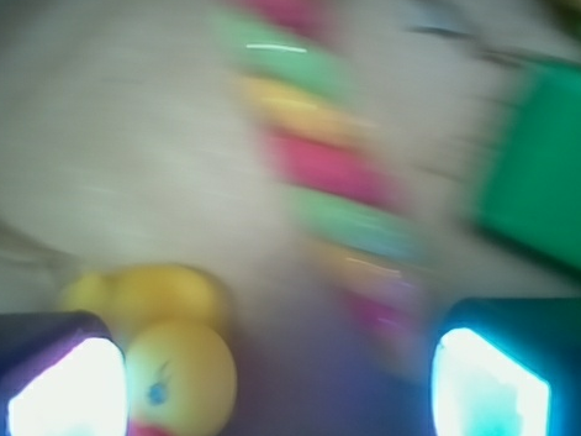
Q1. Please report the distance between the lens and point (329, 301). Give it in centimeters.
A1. Around 7.8 cm

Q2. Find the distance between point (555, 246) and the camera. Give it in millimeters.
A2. Around 67 mm

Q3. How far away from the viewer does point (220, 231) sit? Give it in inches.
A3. Around 3.0 in

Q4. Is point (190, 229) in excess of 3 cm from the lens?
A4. Yep

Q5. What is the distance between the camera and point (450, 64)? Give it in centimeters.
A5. Around 8.0 cm

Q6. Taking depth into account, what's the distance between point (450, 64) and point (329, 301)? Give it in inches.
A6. Around 2.0 in

